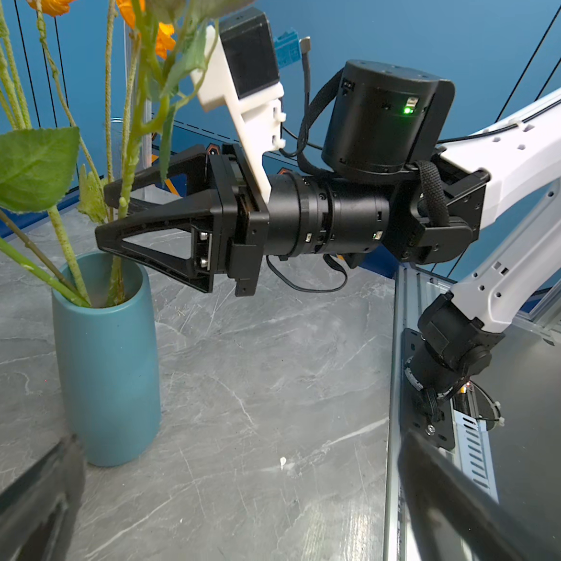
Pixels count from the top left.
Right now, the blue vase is 7.2 in from the gripper tips.
